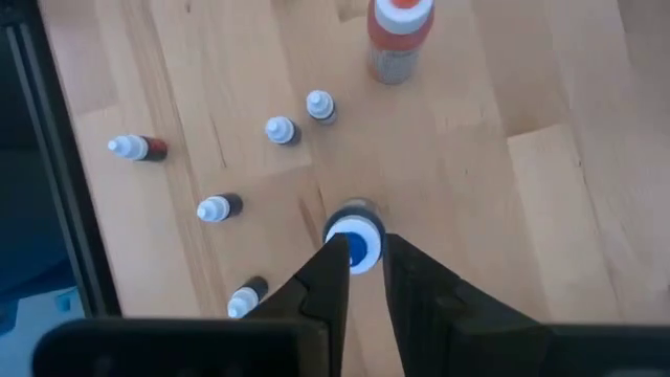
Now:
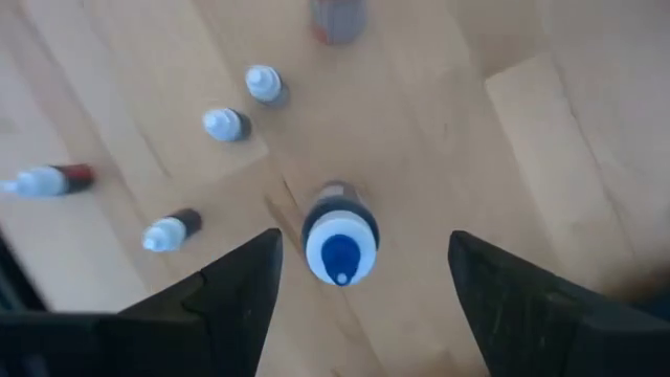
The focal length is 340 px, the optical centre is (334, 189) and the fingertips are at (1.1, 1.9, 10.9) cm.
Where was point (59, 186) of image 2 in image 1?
[141, 153]
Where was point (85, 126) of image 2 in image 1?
[171, 110]
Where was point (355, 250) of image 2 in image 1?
[364, 247]
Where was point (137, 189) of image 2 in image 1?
[198, 168]
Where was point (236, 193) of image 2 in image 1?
[276, 189]
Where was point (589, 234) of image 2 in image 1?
[584, 296]
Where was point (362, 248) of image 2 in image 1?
[369, 247]
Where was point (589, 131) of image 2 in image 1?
[599, 202]
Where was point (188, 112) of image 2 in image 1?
[254, 115]
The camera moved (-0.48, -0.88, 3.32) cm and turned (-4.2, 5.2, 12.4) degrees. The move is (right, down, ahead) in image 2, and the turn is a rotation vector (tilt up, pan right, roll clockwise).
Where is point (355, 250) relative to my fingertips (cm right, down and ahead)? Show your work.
Same point in image 1: (364, 247)
Lens distortion: small
Corrected for the turn = (364, 247) rotated by (4.2, -5.2, -12.4) degrees = (342, 217)
Parallax in y = 217 - 250 = -33 px
Pixels from centre = 217 - 189 = 28 px
Depth = (focal length * move down - pixels from centre * move ahead) / parallax = (340 * (-0.88) - 28 * 3.32) / (-33) = (-299.2 - 92.96) / (-33) = -392.16 / (-33) = 11.9 cm
Right of the camera = (x - centre x) * depth / focal length = (355 - 334) * 11.9 / 340 = 0.7 cm
Down from the camera = (y - centre y) * depth / focal length = (250 - 189) * 11.9 / 340 = 2.1 cm
Offset = (right, down, depth) - fingertips = (0.7, 2.1, 11.9) - (1.1, 1.9, 10.9) = (-0.4, 0.2, 1.0) cm
If I closed now, would that point be between the fingertips? maybe
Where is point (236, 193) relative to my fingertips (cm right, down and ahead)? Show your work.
Same point in image 1: (276, 189)
Lens distortion: small
Corrected for the turn = (276, 189) rotated by (4.2, -5.2, -12.4) degrees = (242, 180)
Parallax in y = 180 - 193 = -13 px
Pixels from centre = 180 - 189 = -9 px
Depth = (focal length * move down - pixels from centre * move ahead) / parallax = (340 * (-0.88) - (-9) * 3.32) / (-13) = (-299.2 - (-29.88)) / (-13) = -269.32 / (-13) = 20.7 cm
Right of the camera = (x - centre x) * depth / focal length = (236 - 334) * 20.7 / 340 = -6.0 cm
Down from the camera = (y - centre y) * depth / focal length = (193 - 189) * 20.7 / 340 = 0.2 cm
Offset = (right, down, depth) - fingertips = (-6.0, 0.2, 20.7) - (1.1, 1.9, 10.9) = (-7.1, -1.7, 9.8) cm
If I closed now, would that point be between the fingertips? no
